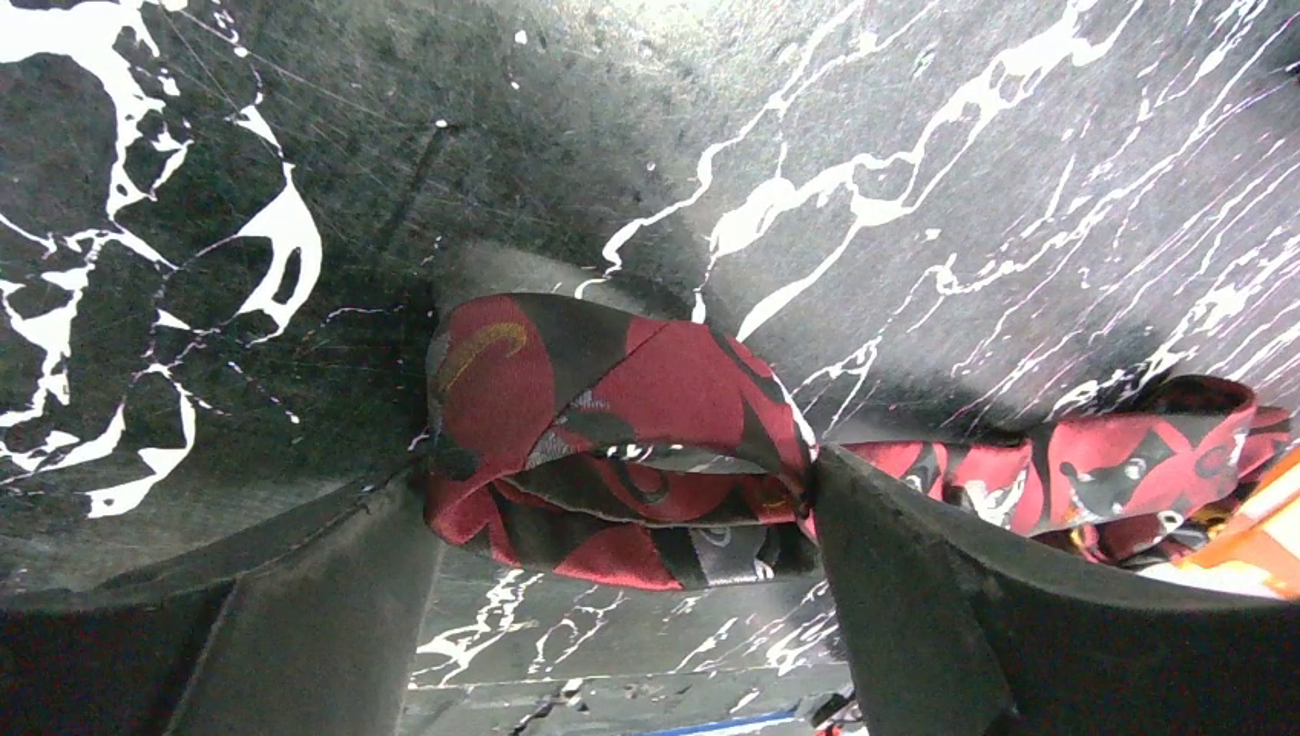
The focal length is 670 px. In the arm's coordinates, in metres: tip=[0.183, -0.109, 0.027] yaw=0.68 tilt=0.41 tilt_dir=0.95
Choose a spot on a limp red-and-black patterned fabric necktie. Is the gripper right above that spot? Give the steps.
Limp red-and-black patterned fabric necktie: at (620, 436)
Going straight down, the gripper lands at: (627, 453)
Offset right in the picture ~ -0.009 m
Offset up in the picture ~ 0.033 m
Picture right, in the arm's axes = (cos(yaw), sin(yaw)) = (cos(0.68), sin(0.68)) = (0.778, 0.629)
Picture up, in the arm's axes = (-sin(yaw), cos(yaw)) = (-0.629, 0.778)
Move = offset right * picture right + offset up * picture up = -0.009 * (0.778, 0.629) + 0.033 * (-0.629, 0.778) = (-0.028, 0.020) m
Target = tip + move = (0.183, -0.109) + (-0.028, 0.020) = (0.155, -0.089) m
Distance to move = sqrt((-0.028)**2 + 0.020**2) = 0.034 m
Lined up (within 0.02 m)? 0.034 >= 0.02, so no
